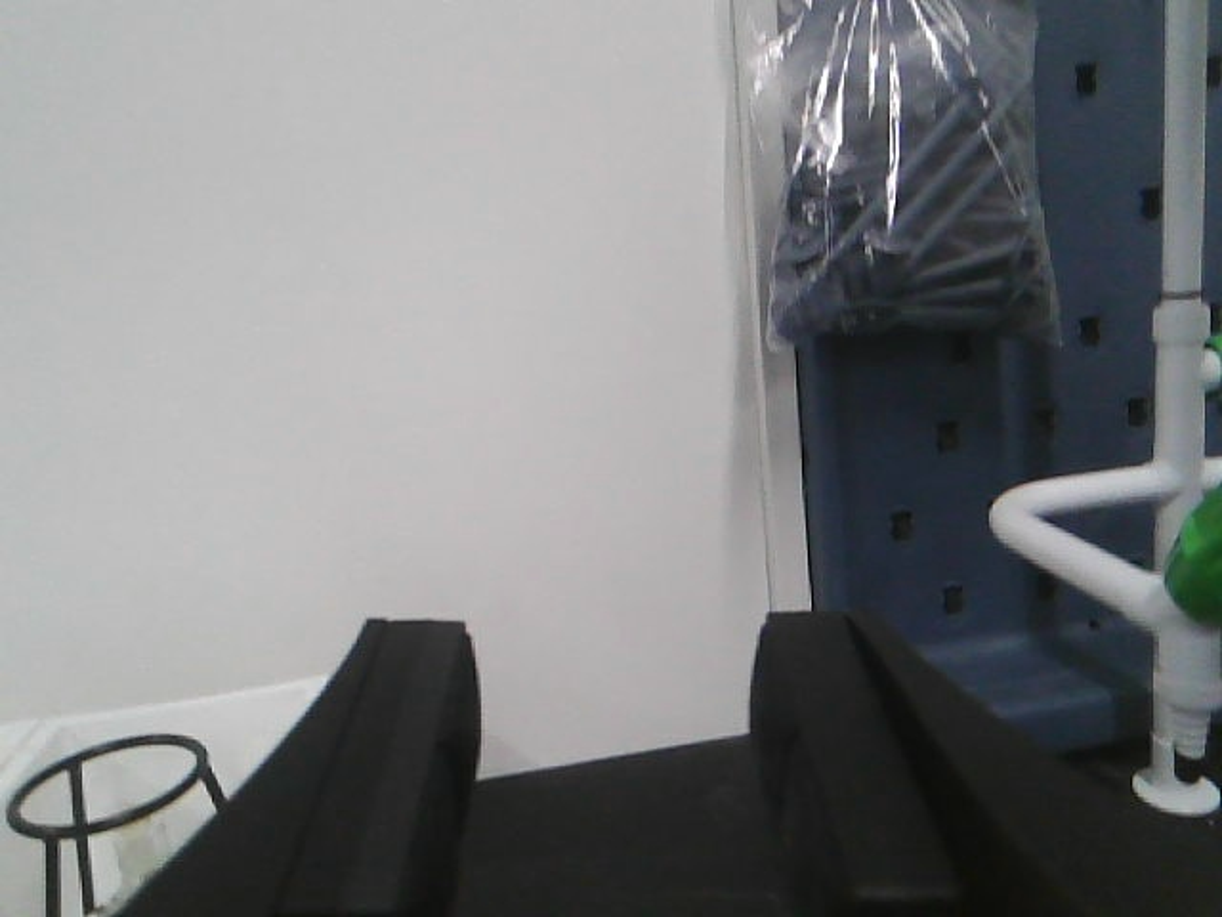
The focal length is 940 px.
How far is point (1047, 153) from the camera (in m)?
0.616
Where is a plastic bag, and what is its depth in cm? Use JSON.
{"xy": [909, 228], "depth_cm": 54.5}
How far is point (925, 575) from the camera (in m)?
0.646
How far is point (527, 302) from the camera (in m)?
0.614
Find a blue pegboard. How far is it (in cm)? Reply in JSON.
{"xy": [923, 425], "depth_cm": 63.0}
